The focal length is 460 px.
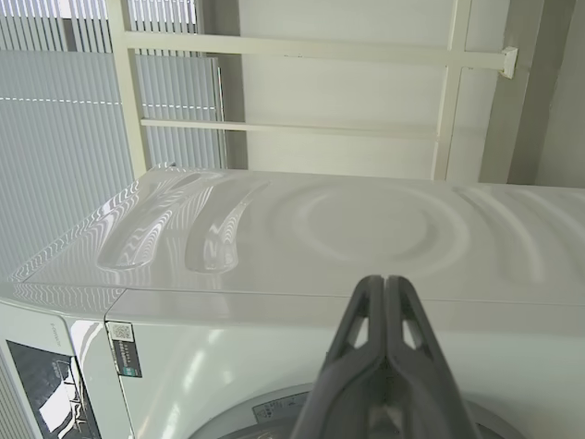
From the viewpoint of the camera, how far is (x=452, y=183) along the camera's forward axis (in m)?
0.714

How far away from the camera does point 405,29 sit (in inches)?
42.34

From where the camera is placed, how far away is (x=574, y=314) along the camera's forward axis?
0.392 meters

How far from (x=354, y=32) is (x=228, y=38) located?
11.92 inches

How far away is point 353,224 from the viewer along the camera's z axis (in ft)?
1.915

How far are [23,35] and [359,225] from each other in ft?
3.610

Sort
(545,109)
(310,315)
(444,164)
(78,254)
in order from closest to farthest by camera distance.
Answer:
(310,315) → (78,254) → (545,109) → (444,164)

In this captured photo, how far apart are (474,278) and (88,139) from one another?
115.7 cm

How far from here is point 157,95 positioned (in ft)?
4.063

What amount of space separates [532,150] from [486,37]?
0.329 metres

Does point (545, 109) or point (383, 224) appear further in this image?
point (545, 109)

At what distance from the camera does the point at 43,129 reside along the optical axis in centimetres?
132.1

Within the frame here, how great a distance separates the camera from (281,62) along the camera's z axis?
1151 millimetres

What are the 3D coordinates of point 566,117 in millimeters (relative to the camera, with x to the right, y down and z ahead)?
(601, -224, 906)

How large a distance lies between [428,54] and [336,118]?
0.929 feet

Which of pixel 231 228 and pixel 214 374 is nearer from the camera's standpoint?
pixel 214 374

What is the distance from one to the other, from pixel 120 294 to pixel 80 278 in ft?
0.180

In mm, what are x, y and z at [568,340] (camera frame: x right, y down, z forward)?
(247, 110, 371)

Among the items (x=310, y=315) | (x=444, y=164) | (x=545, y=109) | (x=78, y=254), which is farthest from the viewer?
(x=444, y=164)

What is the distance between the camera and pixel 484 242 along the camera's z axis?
52.5 centimetres

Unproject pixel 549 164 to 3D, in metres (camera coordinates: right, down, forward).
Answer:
(0.611, -0.130, 0.992)

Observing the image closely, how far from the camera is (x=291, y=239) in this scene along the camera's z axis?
0.547m
